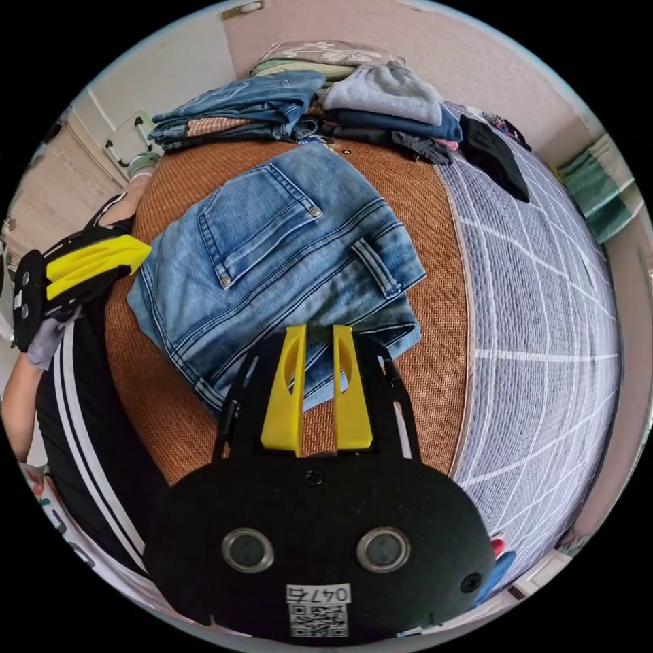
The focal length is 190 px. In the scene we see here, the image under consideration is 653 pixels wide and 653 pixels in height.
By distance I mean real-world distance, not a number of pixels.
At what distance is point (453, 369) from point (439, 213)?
0.256m

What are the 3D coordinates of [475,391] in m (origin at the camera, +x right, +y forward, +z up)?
(0.221, 0.230, -0.092)

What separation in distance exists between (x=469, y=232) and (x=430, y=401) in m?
0.286

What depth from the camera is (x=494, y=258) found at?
0.814ft

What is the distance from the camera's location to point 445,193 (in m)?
0.260

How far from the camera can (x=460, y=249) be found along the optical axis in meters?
0.247

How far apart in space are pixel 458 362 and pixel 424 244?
18.2cm

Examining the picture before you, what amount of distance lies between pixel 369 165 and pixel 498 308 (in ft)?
1.115

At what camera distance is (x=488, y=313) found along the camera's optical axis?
0.787ft

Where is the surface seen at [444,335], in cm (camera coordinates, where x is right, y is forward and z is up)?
(16.1, 24.0, -0.7)

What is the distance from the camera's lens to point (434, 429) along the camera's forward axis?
0.227m

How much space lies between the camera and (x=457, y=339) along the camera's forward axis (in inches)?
9.34

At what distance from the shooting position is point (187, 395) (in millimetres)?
222

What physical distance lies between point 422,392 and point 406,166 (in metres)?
0.400

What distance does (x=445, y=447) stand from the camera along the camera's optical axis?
0.222 meters

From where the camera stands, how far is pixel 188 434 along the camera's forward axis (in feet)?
0.704

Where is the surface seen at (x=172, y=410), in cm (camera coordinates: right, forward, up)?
(-24.0, 21.7, -12.2)

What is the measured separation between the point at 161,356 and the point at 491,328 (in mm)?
520
